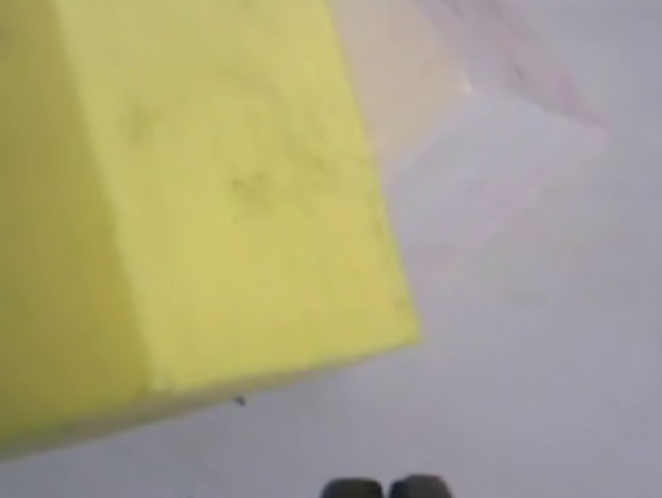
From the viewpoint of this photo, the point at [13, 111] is 0.11 meters away.
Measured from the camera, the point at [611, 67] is 0.22 meters away.
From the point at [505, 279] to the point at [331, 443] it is 0.06 meters.
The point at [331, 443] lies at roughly 0.25 meters from the camera.
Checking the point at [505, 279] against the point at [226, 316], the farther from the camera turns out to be the point at [505, 279].
